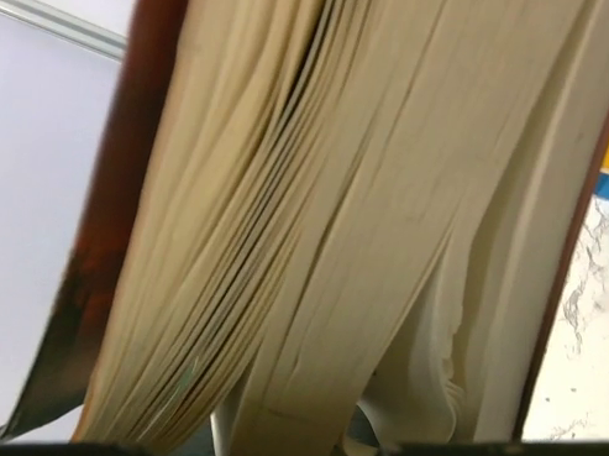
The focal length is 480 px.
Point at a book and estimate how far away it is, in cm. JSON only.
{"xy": [361, 197], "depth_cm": 5.6}
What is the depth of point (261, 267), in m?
0.059
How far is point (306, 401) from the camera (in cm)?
6.5
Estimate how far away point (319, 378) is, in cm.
6.4
